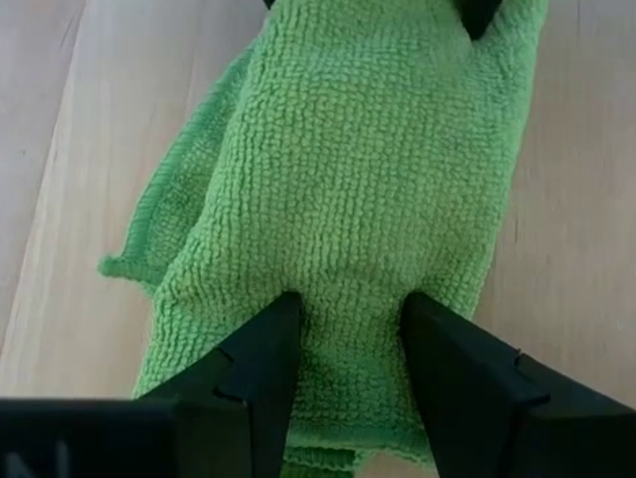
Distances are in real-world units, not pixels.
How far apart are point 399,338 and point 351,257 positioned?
0.071 ft

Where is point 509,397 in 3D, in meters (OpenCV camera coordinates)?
(0.027, 0.022, 0.061)

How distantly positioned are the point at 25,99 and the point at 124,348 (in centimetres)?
7.5

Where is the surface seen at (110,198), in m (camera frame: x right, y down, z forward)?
(-0.054, -0.010, 0.113)

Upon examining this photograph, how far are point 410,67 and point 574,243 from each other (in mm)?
54

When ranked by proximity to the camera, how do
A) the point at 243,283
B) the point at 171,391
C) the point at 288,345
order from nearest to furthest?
the point at 171,391
the point at 288,345
the point at 243,283

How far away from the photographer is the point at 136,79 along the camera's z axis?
0.383 ft

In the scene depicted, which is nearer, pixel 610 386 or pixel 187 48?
pixel 610 386

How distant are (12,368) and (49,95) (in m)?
0.073

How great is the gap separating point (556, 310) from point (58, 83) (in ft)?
0.451

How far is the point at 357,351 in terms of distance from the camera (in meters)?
0.100

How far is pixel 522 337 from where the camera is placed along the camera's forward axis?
94mm

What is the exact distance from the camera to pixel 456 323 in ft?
0.277

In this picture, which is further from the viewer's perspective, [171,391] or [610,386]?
[610,386]

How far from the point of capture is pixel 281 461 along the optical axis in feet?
0.254

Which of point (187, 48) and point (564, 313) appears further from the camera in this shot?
point (187, 48)

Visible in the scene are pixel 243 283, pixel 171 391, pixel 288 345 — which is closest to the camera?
pixel 171 391

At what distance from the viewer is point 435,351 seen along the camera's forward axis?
0.086 m

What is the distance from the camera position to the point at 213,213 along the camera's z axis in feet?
0.342

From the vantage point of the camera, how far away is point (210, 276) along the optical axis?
10.3 cm

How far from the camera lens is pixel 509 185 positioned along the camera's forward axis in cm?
10.0

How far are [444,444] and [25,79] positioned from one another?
141 mm

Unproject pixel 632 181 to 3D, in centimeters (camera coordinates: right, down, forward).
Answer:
(6.6, -1.2, 9.2)
